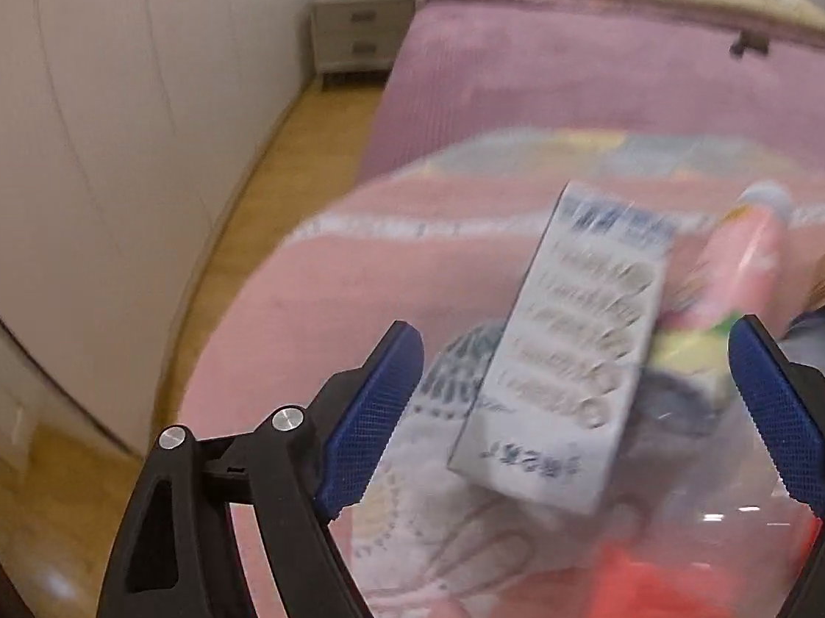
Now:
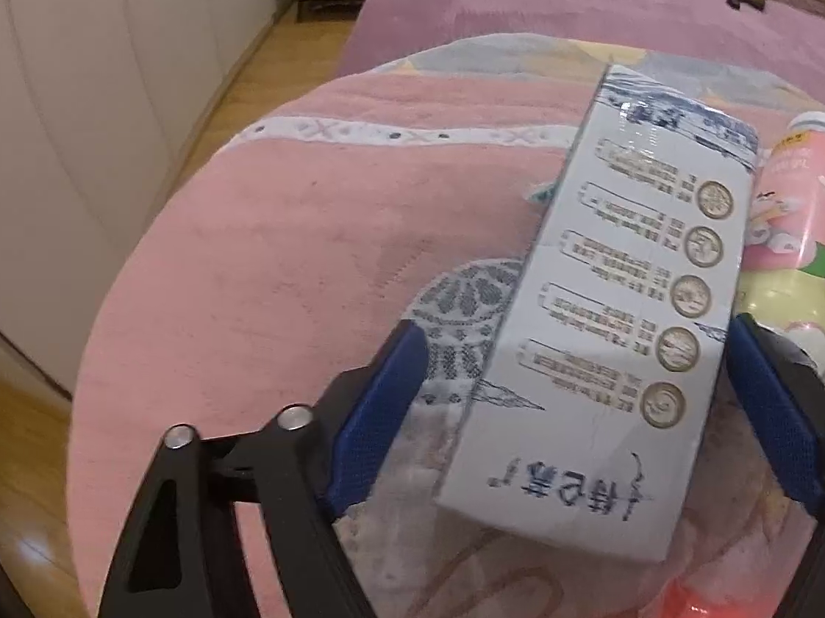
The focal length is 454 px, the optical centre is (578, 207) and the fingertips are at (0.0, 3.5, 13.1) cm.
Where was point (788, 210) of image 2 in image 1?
[714, 278]
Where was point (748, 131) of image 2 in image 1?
[667, 225]
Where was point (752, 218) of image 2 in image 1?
[681, 288]
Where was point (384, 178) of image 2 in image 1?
[414, 264]
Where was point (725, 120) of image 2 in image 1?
[651, 217]
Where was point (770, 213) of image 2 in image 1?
[700, 281]
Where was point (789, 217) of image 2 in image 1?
[713, 285]
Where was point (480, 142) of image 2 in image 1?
[483, 233]
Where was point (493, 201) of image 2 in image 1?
[494, 278]
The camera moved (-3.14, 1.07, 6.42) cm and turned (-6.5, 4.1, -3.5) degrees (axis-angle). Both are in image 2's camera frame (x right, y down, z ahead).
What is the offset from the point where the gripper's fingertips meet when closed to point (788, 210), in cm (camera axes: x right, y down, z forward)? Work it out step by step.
Match in image 1: (714, 278)
Lens distortion: too large to triangulate
Depth by eye: about 15.5 cm
Right of the camera: about 7.7 cm
Down from the camera: about 0.1 cm
Offset = (right, down, depth) - fingertips = (7.7, 0.1, 15.5) - (0.0, 3.5, 13.1) = (7.7, -3.4, 2.4) cm
Is that point where the fingertips would close? no
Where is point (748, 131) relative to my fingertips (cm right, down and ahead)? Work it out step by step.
Match in image 1: (667, 225)
Lens distortion: too large to triangulate
Depth by eye: about 13.9 cm
Right of the camera: about 5.5 cm
Down from the camera: about -2.5 cm
Offset = (right, down, depth) - fingertips = (5.5, -2.5, 13.9) - (0.0, 3.5, 13.1) = (5.5, -6.0, 0.8) cm
Is that point where the fingertips would close? no
